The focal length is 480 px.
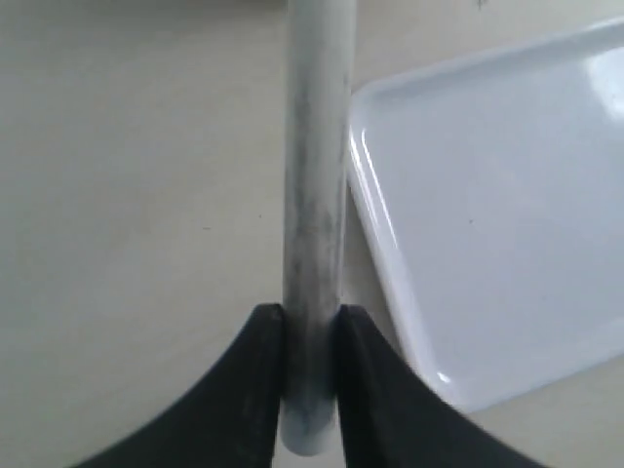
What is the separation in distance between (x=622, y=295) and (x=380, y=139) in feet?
0.574

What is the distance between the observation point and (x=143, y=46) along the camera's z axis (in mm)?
259

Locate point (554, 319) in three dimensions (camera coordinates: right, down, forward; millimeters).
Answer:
(143, 63, 285)

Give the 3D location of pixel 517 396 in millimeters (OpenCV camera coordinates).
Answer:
(119, 106, 278)

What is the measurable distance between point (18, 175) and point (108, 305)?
0.080 metres

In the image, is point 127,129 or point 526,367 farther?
point 526,367

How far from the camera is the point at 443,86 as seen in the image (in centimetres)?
28.1

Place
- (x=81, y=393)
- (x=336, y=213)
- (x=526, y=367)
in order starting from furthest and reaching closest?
(x=526, y=367)
(x=81, y=393)
(x=336, y=213)

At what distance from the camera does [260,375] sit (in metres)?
0.083

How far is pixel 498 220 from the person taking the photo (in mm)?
283

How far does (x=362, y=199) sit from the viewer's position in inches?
10.61

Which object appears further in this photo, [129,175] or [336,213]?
[129,175]

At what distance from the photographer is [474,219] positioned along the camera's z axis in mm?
280

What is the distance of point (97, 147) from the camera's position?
252mm

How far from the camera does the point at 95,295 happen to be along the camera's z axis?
0.248 m

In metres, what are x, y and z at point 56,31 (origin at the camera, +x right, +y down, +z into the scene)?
(-0.133, -0.094, 0.253)

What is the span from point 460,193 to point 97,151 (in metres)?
0.202

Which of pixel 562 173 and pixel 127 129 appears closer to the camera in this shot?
pixel 127 129

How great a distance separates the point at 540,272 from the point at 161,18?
10.19 inches

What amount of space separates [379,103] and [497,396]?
0.180m

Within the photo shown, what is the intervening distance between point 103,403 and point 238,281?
0.295 ft

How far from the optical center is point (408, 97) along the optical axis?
0.278 metres

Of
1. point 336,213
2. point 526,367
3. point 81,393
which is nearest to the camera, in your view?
point 336,213
